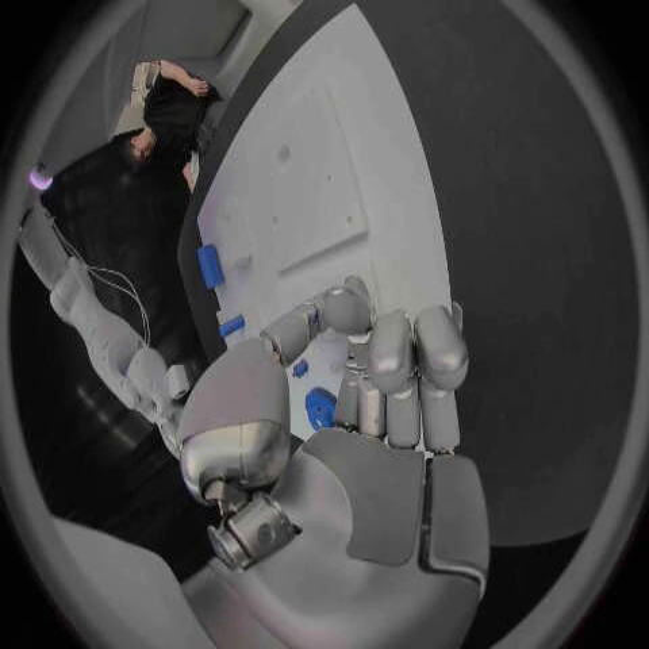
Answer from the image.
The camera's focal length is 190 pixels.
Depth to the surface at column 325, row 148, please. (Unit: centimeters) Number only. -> 11.3
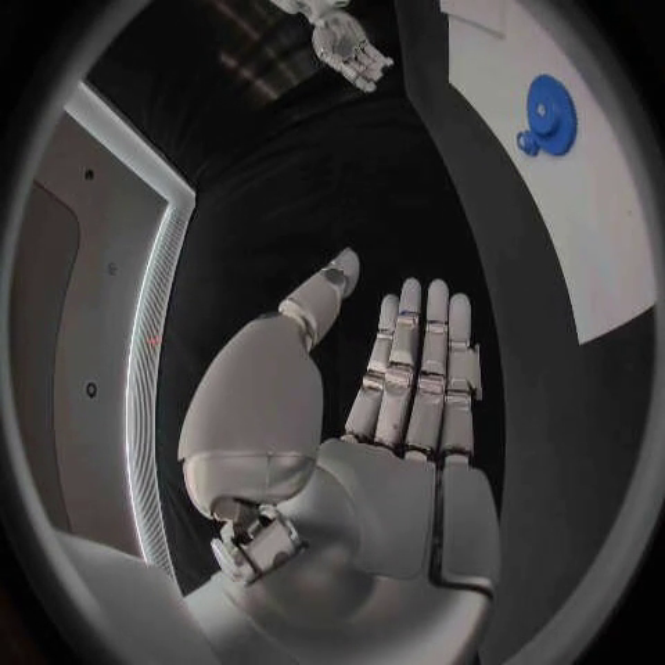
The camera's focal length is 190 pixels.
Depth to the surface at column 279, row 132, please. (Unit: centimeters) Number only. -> 117.4
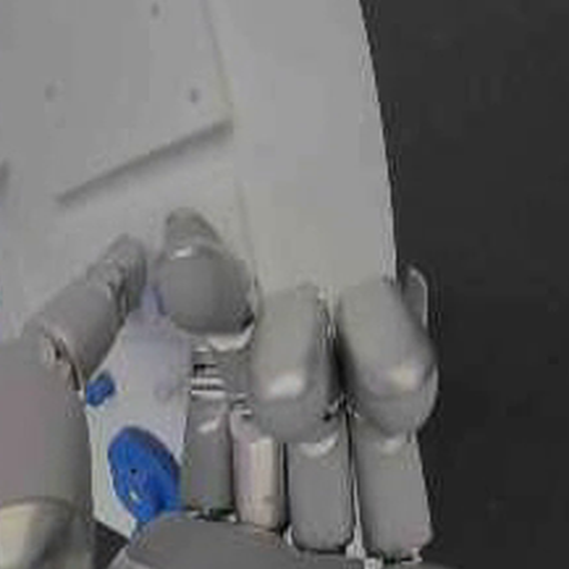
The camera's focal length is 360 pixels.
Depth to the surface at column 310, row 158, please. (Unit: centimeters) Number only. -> 11.8
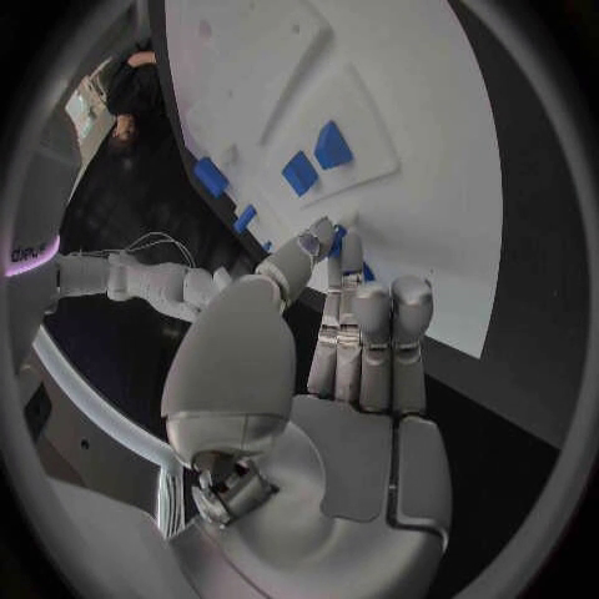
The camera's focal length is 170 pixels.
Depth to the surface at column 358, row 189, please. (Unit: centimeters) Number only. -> 10.3
